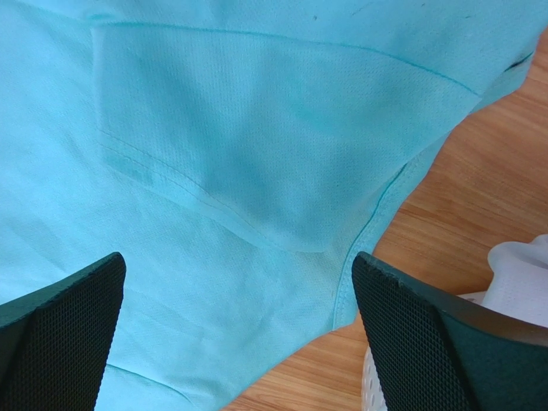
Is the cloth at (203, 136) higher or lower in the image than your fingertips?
Higher

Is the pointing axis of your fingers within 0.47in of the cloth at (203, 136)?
No

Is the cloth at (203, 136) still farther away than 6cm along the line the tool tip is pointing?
Yes

